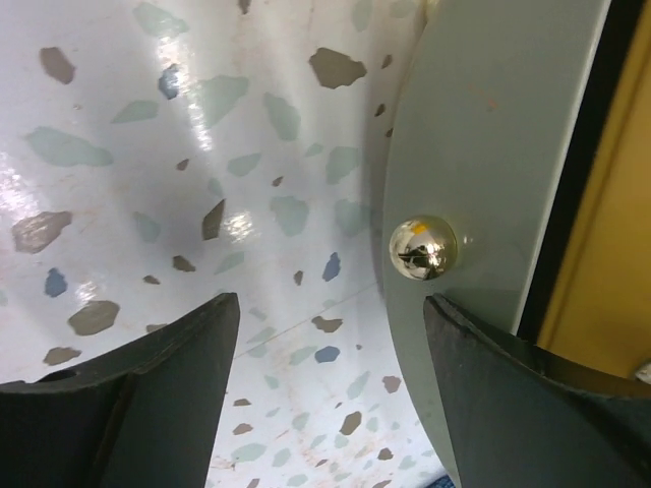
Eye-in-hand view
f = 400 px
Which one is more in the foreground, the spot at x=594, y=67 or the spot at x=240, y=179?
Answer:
The spot at x=594, y=67
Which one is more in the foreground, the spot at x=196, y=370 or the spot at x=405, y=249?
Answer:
The spot at x=196, y=370
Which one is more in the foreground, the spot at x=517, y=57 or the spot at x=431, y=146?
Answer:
The spot at x=517, y=57
